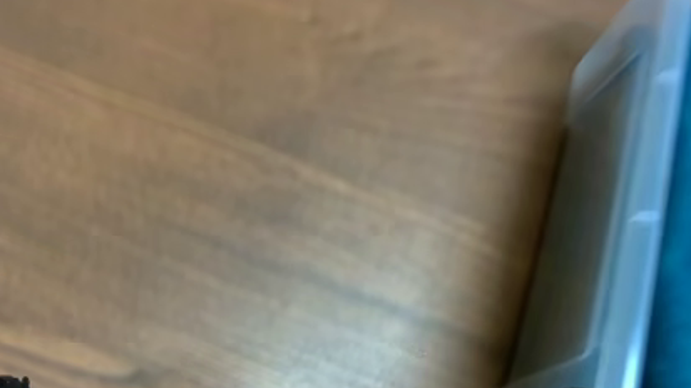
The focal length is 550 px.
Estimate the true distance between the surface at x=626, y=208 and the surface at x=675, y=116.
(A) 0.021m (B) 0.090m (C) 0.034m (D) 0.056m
(D)
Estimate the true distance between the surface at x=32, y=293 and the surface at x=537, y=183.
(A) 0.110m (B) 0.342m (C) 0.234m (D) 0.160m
(B)
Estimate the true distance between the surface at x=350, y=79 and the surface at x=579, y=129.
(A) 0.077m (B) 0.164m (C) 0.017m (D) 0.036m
(B)
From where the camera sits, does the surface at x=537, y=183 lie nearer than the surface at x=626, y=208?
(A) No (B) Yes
(A)
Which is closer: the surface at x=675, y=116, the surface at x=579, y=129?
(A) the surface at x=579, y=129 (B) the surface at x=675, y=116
(B)
